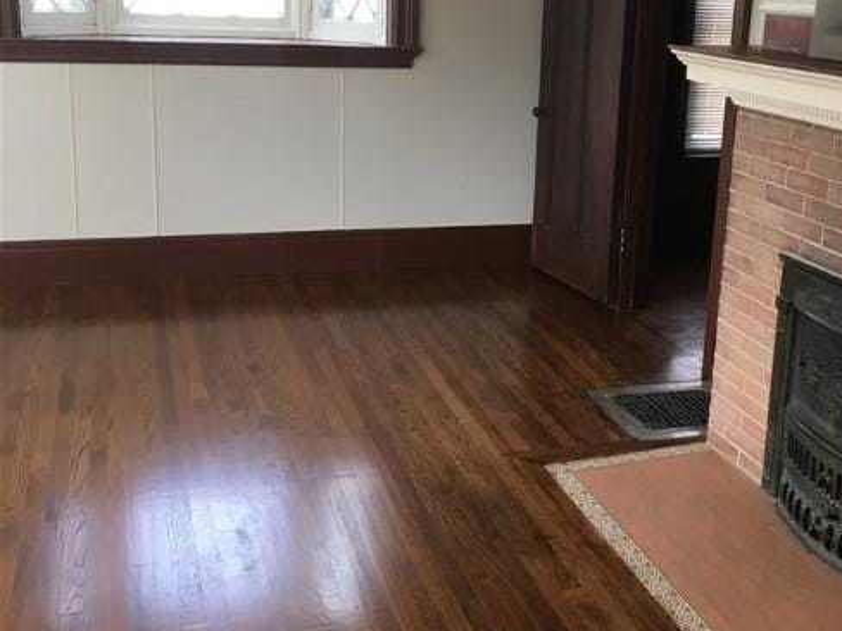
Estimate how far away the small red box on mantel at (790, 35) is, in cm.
309.2
